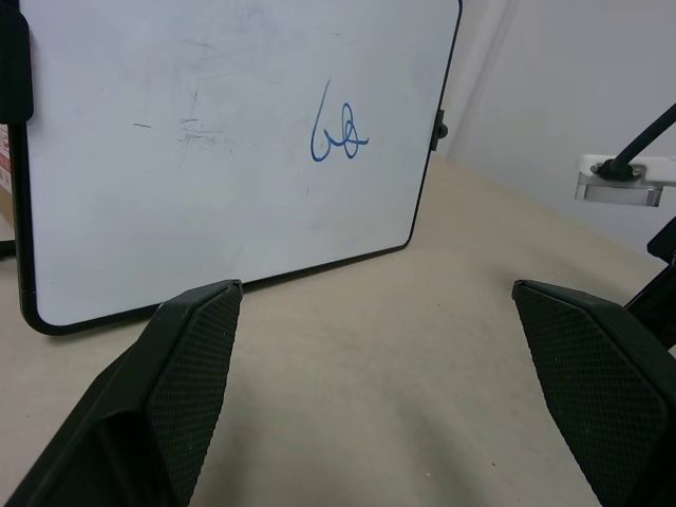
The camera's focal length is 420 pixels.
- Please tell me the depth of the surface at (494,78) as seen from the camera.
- The camera is 770 mm from the surface at (494,78).
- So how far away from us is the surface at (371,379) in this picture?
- It's roughly 187 mm from the lens.
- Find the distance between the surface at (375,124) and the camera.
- Close to 245 mm.
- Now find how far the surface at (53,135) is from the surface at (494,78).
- Somewhere around 803 mm.
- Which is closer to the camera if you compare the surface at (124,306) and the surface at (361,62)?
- The surface at (124,306).
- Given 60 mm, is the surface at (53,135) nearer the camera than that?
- No.
